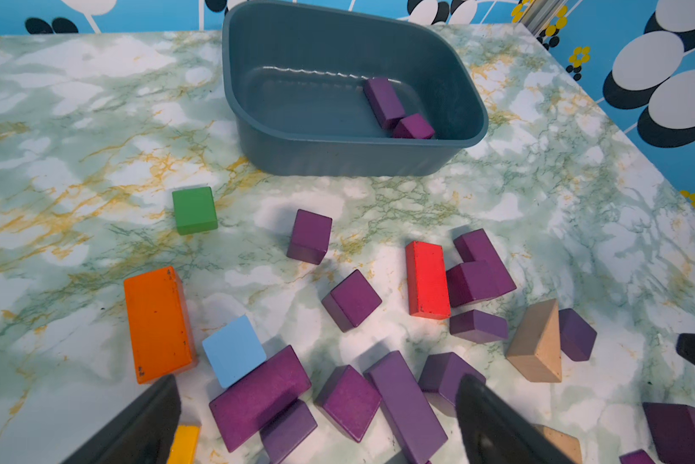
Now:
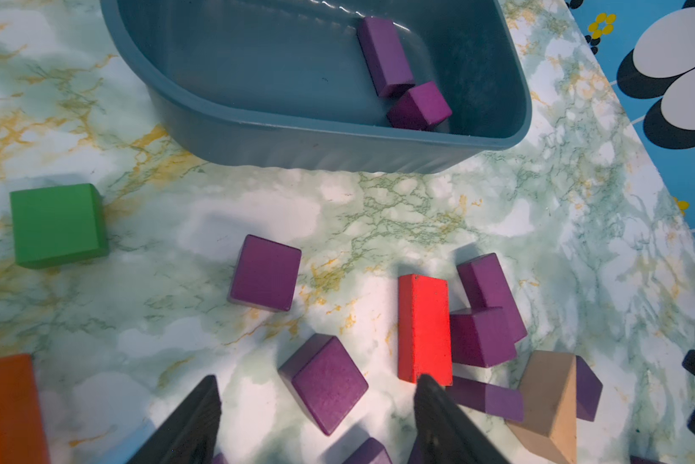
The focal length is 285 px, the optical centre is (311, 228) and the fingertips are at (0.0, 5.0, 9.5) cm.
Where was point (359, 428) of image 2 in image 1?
[382, 345]
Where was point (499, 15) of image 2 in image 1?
[459, 62]
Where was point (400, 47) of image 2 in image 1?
[394, 94]
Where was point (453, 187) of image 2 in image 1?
[447, 185]
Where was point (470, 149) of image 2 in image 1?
[442, 150]
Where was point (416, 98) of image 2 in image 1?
[406, 124]
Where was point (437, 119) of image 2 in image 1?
[422, 136]
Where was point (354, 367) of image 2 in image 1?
[372, 291]
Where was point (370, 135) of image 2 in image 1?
[371, 142]
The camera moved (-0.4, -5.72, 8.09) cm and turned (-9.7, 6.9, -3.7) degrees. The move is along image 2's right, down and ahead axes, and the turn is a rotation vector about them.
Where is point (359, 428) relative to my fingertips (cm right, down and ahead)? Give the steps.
In image 1: (382, 345)
Lens distortion: small
With the camera's turn undone = (382, 345) rotated by (9.7, -6.9, 3.7) degrees = (338, 293)
Disparity in y = 293 − 428 = -135 px
Pixels from centre = 293 − 228 = 65 px
Depth = (focal length × move down − pixels from centre × move ahead) ÷ disparity = (285 × (-5.72) − 65 × 8.09) ÷ (-135) = (-1630.2 − 525.85) ÷ (-135) = -2156.05 ÷ (-135) = 16.0 cm
Right of the camera ≈ 2.7 cm
Down from the camera ≈ 10.6 cm
From the fingertips = (right, down, depth) − fingertips = (2.7, 10.6, 16.0) − (0.0, 5.0, 9.5) = (2.7, 5.6, 6.5) cm
If I closed now, would that point be between the fingertips? no
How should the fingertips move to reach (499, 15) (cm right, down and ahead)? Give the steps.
In image 1: (459, 62)
Lens distortion: small
With the camera's turn undone = (459, 62) rotated by (9.7, -6.9, 3.7) degrees = (444, 12)
Disparity in x = 444 − 499 = -55 px
Pixels from centre = 444 − 311 = 133 px
Depth = (focal length × move right − pixels from centre × move ahead) ÷ disparity = (285 × (-0.4) − 133 × 8.09) ÷ (-55) = (-114 − 1075.97) ÷ (-55) = -1189.97 ÷ (-55) = 21.6 cm
Right of the camera ≈ 14.2 cm
Down from the camera ≈ -15.1 cm
From the fingertips = (right, down, depth) − fingertips = (14.2, -15.1, 21.6) − (0.0, 5.0, 9.5) = (14.2, -20.1, 12.1) cm
If I closed now, would that point be between the fingertips? no
